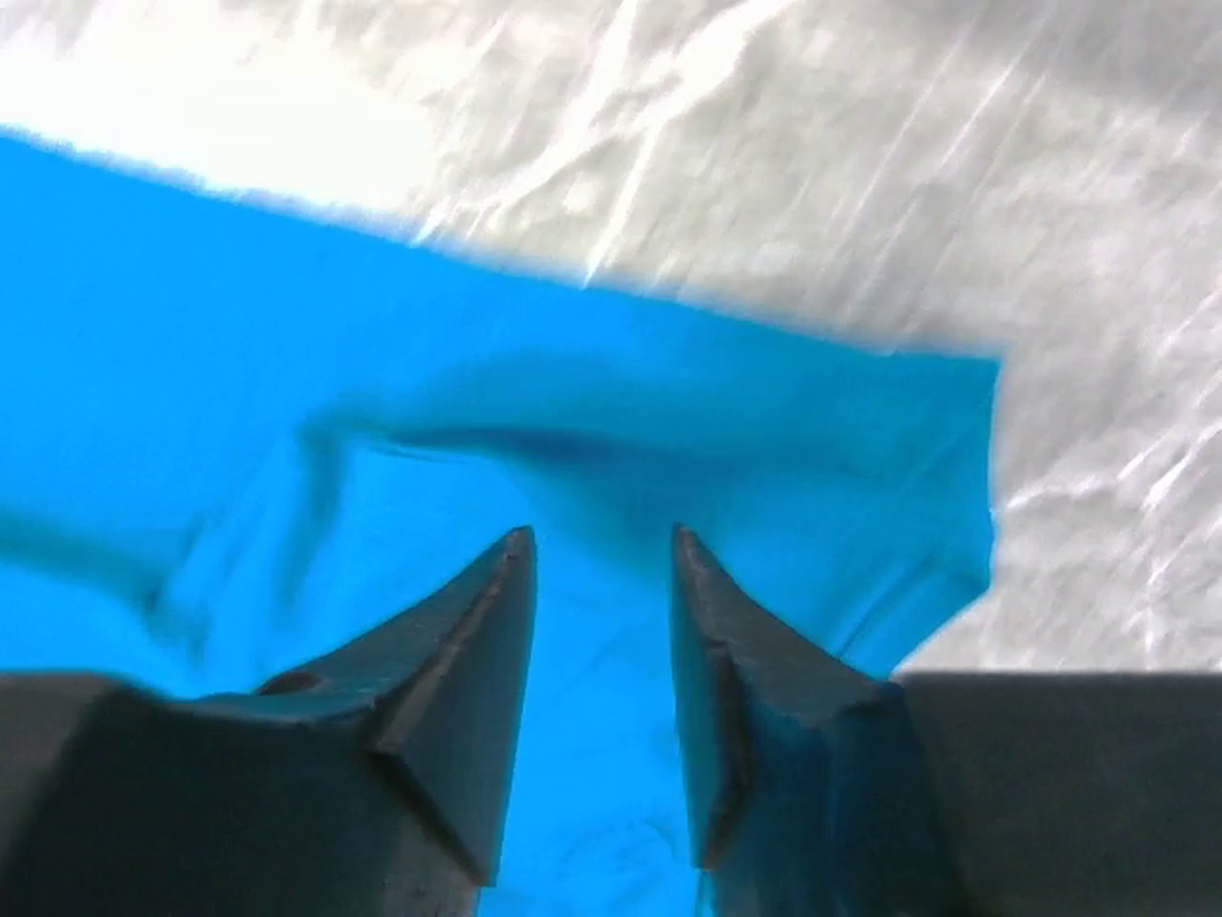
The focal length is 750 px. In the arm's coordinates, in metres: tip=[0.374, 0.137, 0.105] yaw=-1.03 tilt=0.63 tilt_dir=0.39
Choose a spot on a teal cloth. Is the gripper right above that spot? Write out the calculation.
Teal cloth: at (575, 419)
Spot straight below the gripper: (582, 440)
Gap right in the image: about -0.003 m
Gap up in the image: about 0.007 m
Image right, in the arm's axes = (cos(yaw), sin(yaw)) = (cos(-1.03), sin(-1.03)) = (0.515, -0.857)
Image up, in the arm's axes = (-sin(yaw), cos(yaw)) = (0.857, 0.515)
Move = gap right * image right + gap up * image up = -0.003 * (0.515, -0.857) + 0.007 * (0.857, 0.515) = (0.004, 0.006) m
New position = tip + move = (0.374, 0.137) + (0.004, 0.006) = (0.378, 0.143) m
Distance to move = sqrt(0.004^2 + 0.006^2) = 0.007 m
Lined up (within 0.02 m)? 0.007 < 0.02, so yes
